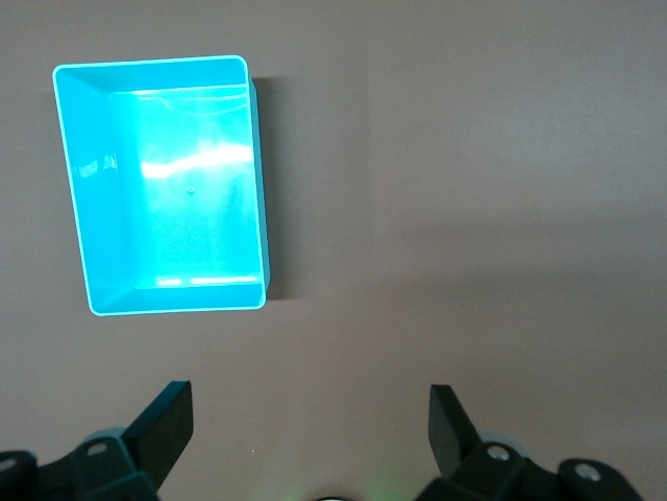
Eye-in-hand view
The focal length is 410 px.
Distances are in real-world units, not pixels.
For the log: distance between the spot at (576, 146) and the spot at (515, 371)?
Roughly 0.367 meters.

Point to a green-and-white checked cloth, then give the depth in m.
I don't see a green-and-white checked cloth.

Quick one: depth of the bin near (104, 187)?
Roughly 0.592 meters.

Give me the direct distance from the spot at (104, 338) to the spot at (48, 197).
Roughly 0.236 meters.

